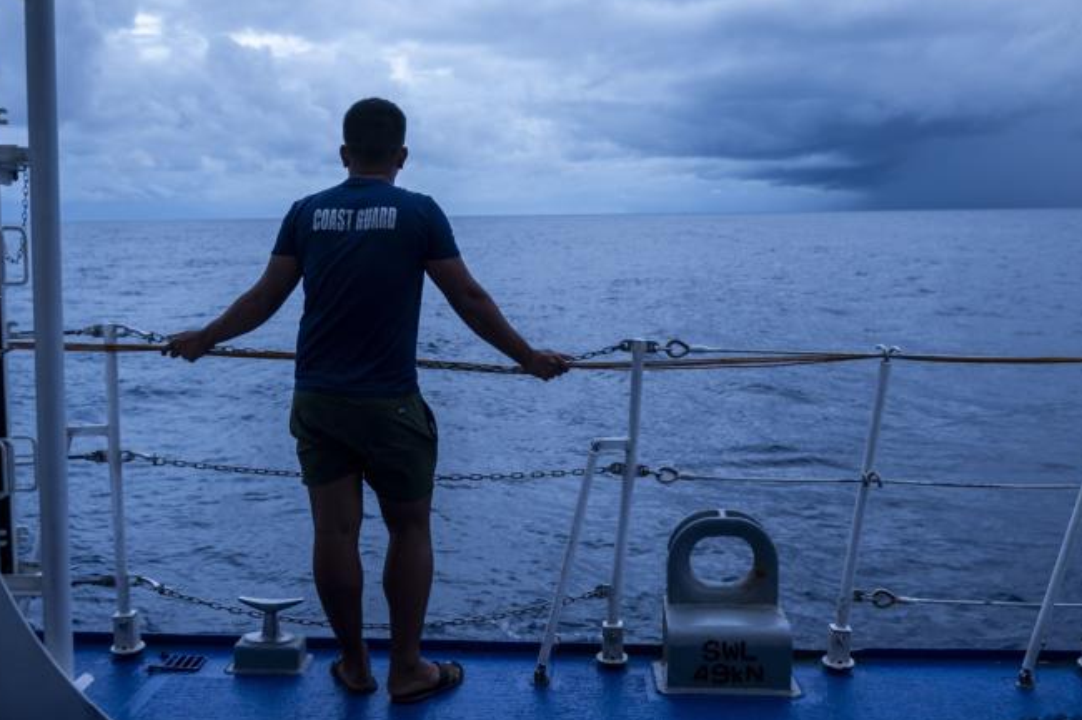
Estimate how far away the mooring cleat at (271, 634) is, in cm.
314.6
